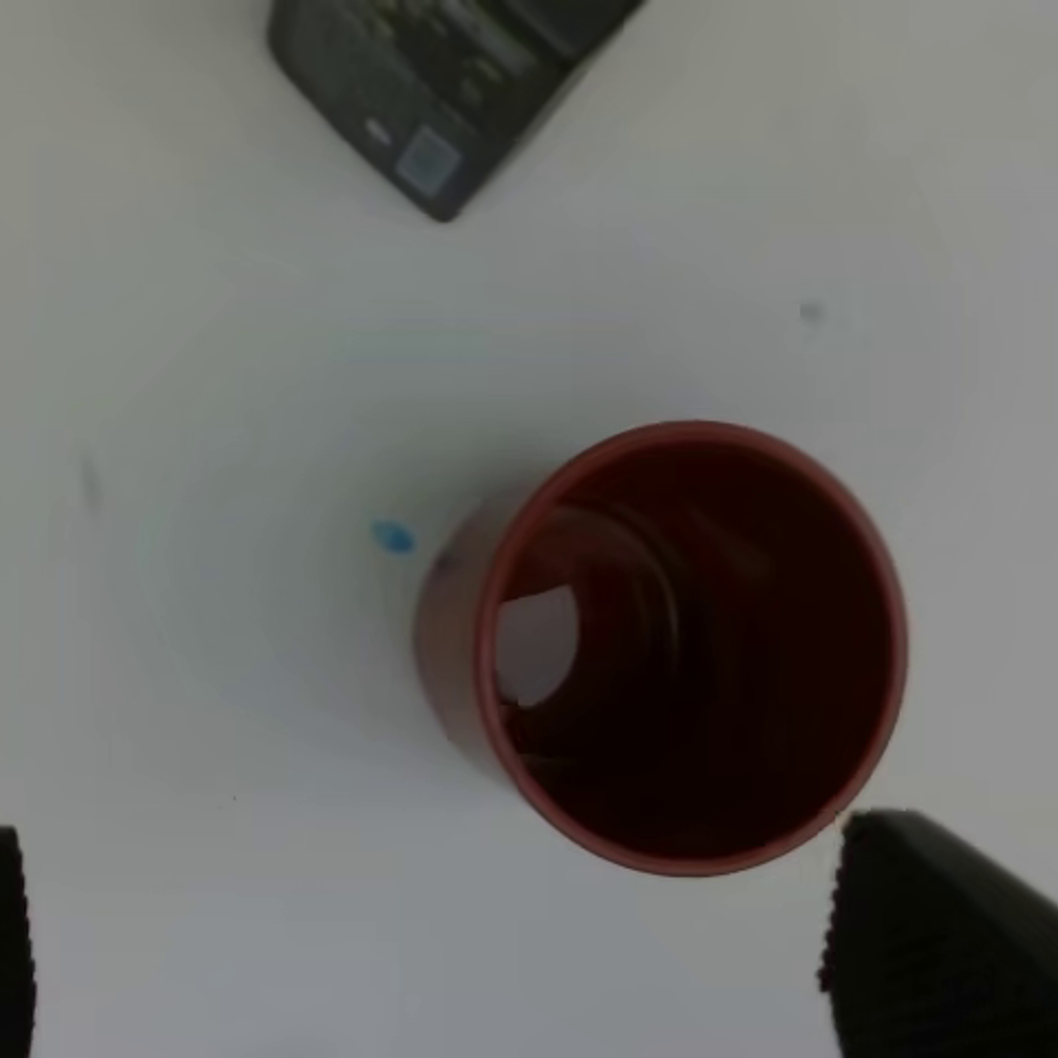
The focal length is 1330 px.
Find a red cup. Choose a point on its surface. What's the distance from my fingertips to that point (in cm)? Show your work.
Where the fingertips would meet: pixel (425, 864), depth ≈ 12.4 cm
Red cup: pixel (717, 717), depth ≈ 28.8 cm
Forward = object depth - fingertip depth = 28.8 - 12.4 = 16.4 cm
Right of the fingertips ≈ 6.7 cm
Down from the fingertips ≈ 0.8 cm
Distance = √(forward² + right² + down²) = √(16.4² + 6.7² + 0.8²) = 17.7 cm
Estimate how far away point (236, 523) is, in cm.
30.3
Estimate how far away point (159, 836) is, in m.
0.30
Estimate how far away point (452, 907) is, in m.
0.31
